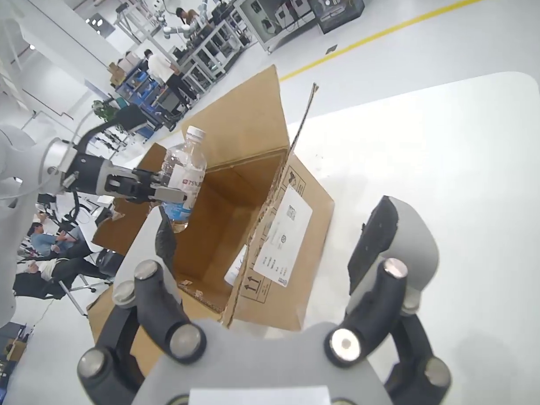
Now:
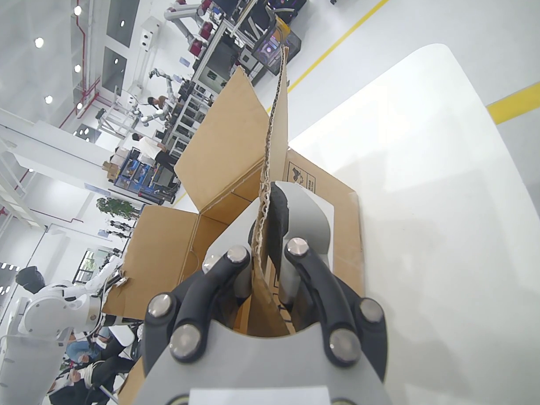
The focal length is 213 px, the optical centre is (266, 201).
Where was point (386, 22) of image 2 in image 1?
[460, 26]
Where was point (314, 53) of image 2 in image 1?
[372, 26]
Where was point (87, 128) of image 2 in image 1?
[102, 19]
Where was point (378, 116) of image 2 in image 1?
[450, 123]
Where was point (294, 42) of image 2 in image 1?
[356, 4]
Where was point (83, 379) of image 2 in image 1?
[40, 271]
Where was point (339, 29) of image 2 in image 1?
[409, 12]
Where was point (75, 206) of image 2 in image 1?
[69, 100]
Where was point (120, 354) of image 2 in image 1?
[86, 258]
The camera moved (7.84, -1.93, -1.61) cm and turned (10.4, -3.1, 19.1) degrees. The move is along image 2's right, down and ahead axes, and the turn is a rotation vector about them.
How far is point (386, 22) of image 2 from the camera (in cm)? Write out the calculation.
In image 1: (460, 26)
Lens distortion: too large to triangulate
Depth by eye ≈ 133.4 cm
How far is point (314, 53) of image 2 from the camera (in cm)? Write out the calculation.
In image 1: (372, 26)
Lens distortion: too large to triangulate
Depth by eye ≈ 208.7 cm
